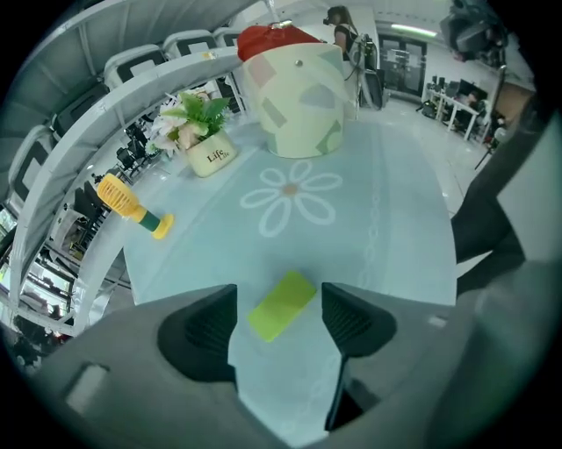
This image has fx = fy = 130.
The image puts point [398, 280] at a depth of four inches.
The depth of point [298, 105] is six inches.
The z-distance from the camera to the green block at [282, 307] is four inches.
